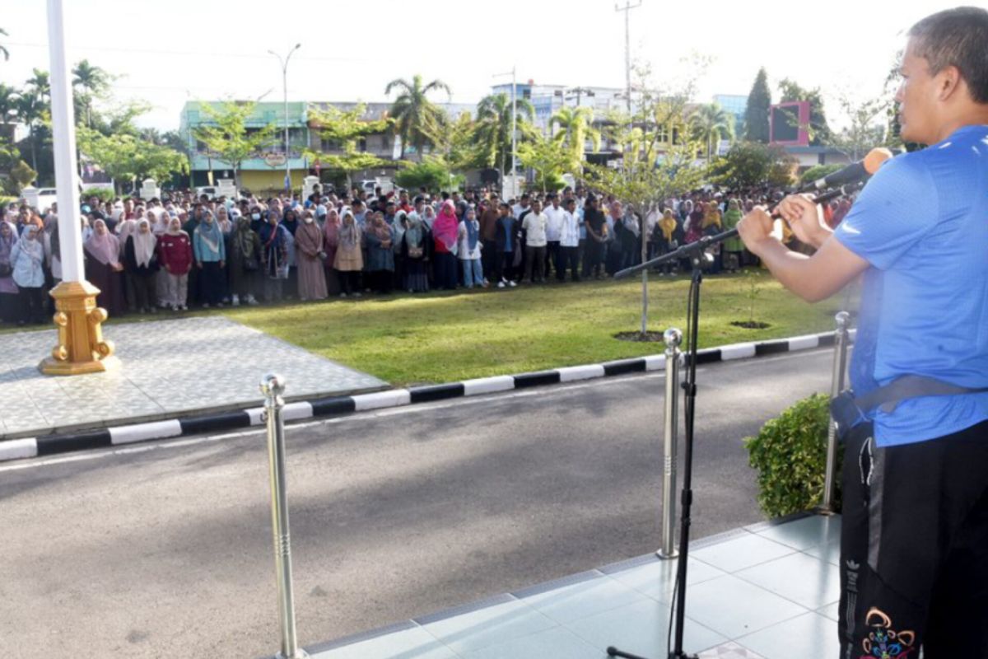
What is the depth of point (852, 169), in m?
2.863
